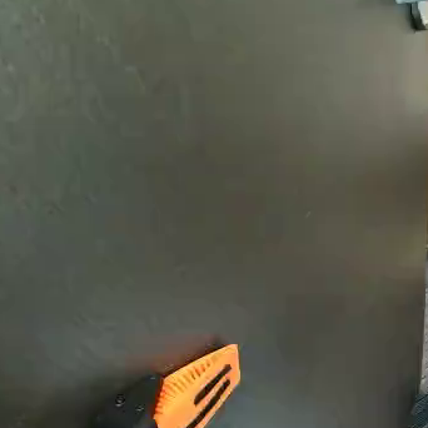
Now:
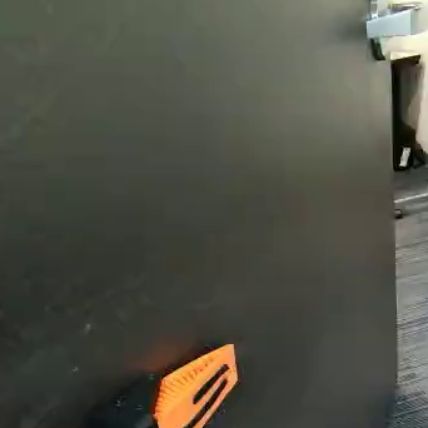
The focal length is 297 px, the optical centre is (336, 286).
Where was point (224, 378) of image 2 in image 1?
on the gripper
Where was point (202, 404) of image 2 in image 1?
on the gripper
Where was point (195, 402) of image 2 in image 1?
on the gripper
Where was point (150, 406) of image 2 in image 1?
on the gripper
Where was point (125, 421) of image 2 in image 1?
on the gripper
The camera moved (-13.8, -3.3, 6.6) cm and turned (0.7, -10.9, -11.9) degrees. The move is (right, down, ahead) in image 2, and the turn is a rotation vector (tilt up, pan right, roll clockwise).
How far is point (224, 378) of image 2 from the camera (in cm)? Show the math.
In image 1: it moves with the camera, so can't triangulate
Depth by eye ≈ 18.0 cm
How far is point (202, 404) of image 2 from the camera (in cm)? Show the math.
In image 1: it moves with the camera, so can't triangulate
Depth by eye ≈ 15.7 cm
